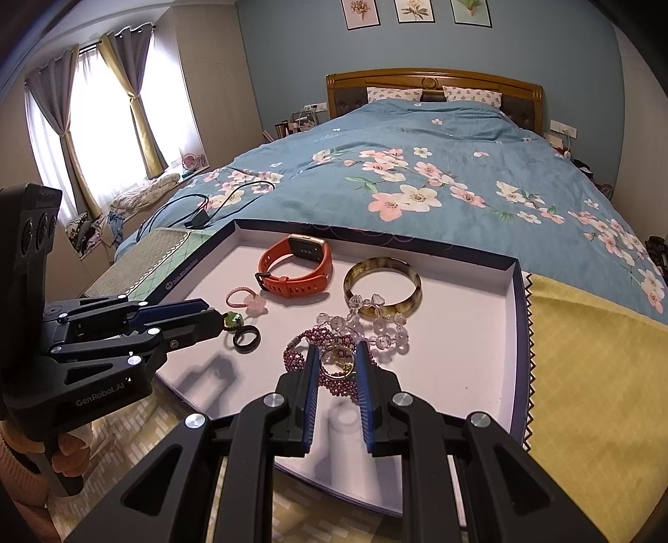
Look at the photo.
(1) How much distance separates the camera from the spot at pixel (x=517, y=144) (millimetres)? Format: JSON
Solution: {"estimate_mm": 879}
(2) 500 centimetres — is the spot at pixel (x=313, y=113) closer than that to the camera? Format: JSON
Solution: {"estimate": true}
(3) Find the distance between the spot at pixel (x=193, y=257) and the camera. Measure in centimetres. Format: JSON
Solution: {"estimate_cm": 24.2}
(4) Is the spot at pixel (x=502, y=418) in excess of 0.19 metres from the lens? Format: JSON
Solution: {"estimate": false}
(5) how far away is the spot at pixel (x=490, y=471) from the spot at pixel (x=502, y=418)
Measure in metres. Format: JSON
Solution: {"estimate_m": 0.093}
